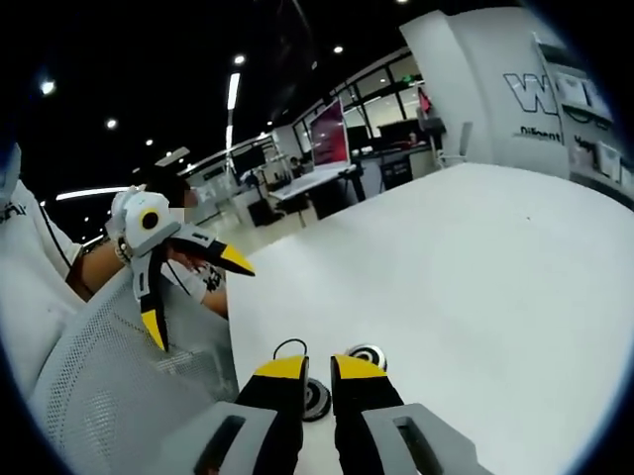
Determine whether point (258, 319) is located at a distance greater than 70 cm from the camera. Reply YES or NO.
NO
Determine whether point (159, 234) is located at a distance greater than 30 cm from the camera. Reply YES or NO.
NO
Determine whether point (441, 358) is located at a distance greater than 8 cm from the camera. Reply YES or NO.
YES
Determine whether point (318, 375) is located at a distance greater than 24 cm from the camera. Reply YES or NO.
NO
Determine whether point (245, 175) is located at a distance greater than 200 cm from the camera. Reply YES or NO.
YES
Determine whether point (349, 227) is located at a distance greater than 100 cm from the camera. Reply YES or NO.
NO
